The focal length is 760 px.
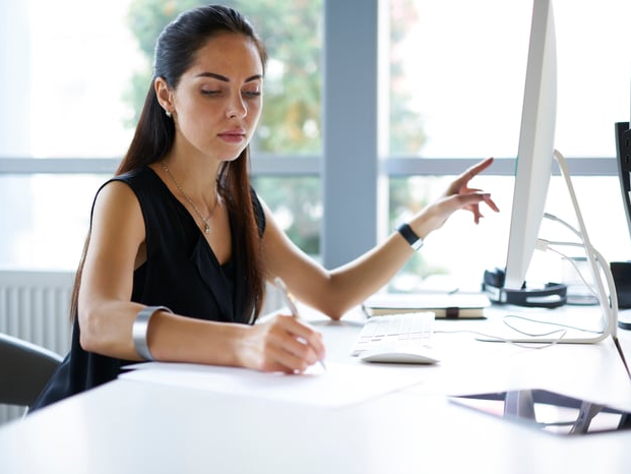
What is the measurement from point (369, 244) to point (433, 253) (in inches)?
9.5

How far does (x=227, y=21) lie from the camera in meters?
1.65

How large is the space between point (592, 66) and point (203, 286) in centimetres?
156

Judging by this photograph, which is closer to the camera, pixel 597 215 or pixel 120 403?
pixel 120 403

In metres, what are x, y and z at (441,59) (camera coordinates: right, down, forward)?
(0.44, -0.61, 2.65)

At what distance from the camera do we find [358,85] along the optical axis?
2576 mm

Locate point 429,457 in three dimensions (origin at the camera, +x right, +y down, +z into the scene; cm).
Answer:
(12, 23, 79)

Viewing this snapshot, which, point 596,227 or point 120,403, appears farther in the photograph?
point 596,227

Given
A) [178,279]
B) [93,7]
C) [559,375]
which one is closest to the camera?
[559,375]

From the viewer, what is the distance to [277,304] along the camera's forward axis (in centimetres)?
268

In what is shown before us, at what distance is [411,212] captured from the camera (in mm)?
2759

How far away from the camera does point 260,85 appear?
1669mm

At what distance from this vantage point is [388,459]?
780mm

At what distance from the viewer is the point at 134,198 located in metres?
1.52

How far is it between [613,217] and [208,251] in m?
1.47

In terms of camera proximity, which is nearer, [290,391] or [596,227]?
[290,391]

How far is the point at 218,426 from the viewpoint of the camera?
879 mm

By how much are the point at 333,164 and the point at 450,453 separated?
6.13 feet

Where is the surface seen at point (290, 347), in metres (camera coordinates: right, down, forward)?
(-0.04, 0.16, 1.11)

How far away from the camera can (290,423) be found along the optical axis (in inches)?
35.2

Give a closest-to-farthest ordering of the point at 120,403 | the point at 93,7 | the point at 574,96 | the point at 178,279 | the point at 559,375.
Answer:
the point at 120,403, the point at 559,375, the point at 178,279, the point at 574,96, the point at 93,7

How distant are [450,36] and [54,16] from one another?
1.65 m

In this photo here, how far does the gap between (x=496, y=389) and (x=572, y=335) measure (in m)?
0.49
